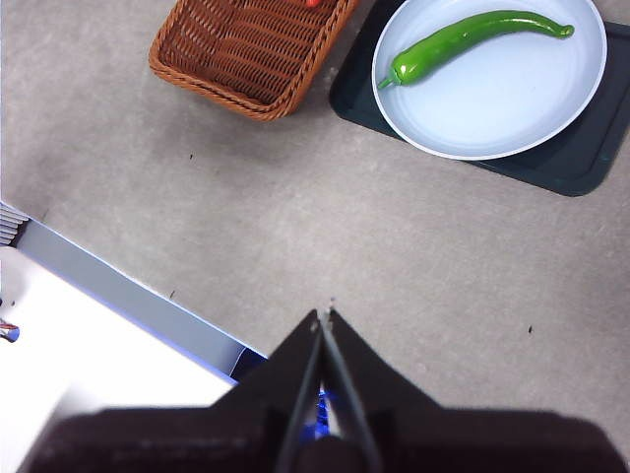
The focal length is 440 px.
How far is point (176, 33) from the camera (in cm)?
49.5
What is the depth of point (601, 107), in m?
0.385
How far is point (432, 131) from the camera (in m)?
0.422
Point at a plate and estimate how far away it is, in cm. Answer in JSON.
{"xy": [492, 108], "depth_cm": 41.0}
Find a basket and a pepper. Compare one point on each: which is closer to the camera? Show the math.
Basket: at (245, 49), depth ≈ 51.1 cm
Pepper: at (464, 39), depth ≈ 41.1 cm
Compare the depths: 41.1 < 51.1
Answer: pepper
